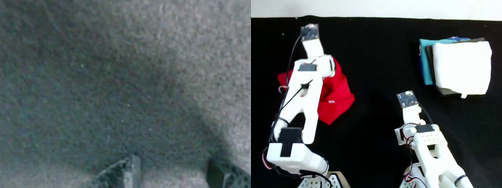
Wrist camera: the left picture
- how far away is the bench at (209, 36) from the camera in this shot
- 122 millimetres
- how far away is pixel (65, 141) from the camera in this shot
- 136 millimetres
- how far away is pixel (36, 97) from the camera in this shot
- 134 millimetres
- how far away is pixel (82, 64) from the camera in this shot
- 131 millimetres
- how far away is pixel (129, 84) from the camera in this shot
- 129 millimetres
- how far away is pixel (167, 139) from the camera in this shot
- 130 millimetres
